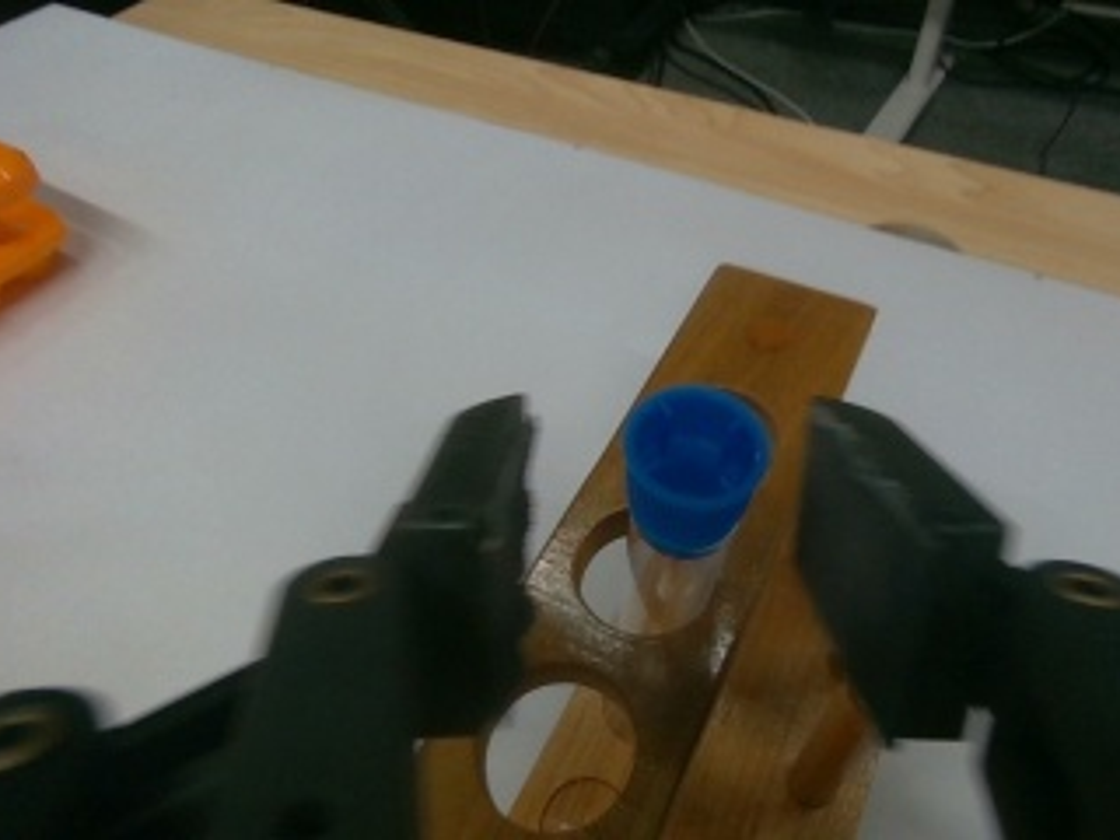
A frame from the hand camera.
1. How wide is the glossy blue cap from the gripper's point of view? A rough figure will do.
15 millimeters
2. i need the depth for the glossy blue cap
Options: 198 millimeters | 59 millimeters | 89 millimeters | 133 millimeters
89 millimeters
